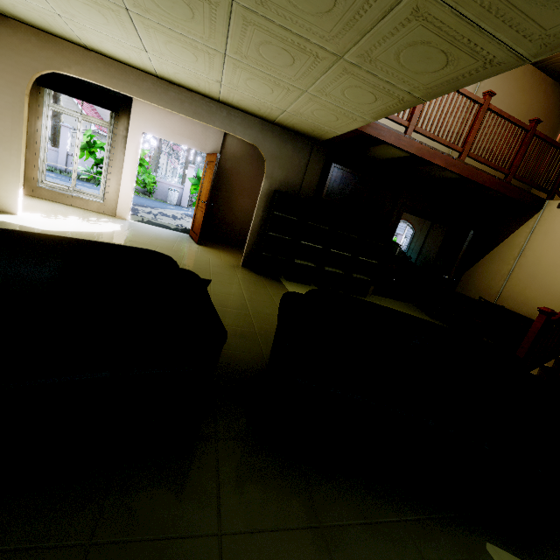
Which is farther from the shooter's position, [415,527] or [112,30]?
[112,30]

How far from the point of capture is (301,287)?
571cm

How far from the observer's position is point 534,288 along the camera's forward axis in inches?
210

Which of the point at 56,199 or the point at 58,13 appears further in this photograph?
the point at 56,199

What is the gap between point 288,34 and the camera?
7.96 ft

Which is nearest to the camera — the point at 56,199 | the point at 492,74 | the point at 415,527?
the point at 415,527

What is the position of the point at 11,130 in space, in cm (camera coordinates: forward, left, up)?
(437, 419, 233)

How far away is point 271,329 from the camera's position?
3381 mm

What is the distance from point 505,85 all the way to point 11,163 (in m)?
9.61

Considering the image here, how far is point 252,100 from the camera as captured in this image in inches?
170

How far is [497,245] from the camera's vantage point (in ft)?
20.1

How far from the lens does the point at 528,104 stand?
250 inches

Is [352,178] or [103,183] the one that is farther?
[103,183]

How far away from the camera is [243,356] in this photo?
2631mm

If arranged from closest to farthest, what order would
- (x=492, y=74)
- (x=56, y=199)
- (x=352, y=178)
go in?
(x=492, y=74) → (x=352, y=178) → (x=56, y=199)

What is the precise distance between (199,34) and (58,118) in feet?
60.3

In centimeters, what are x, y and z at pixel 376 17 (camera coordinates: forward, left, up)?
(194, -67, 181)

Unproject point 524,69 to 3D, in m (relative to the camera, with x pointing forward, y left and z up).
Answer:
(6.06, -5.30, 4.56)

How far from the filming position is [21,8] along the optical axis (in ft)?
11.7

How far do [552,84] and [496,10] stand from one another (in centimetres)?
740

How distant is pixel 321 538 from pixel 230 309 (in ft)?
8.40

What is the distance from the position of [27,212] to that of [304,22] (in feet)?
18.5

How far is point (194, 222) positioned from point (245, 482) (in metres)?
6.54
